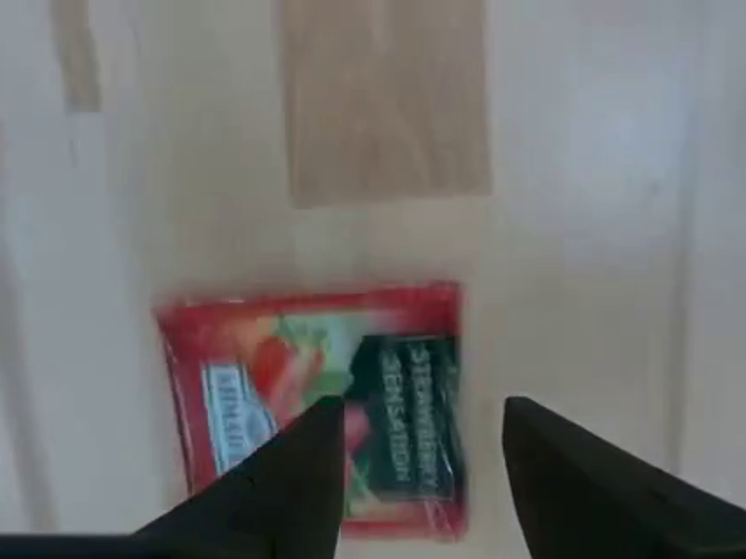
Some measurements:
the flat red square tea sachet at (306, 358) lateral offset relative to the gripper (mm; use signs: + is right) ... -25
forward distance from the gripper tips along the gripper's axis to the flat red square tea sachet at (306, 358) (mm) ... 25
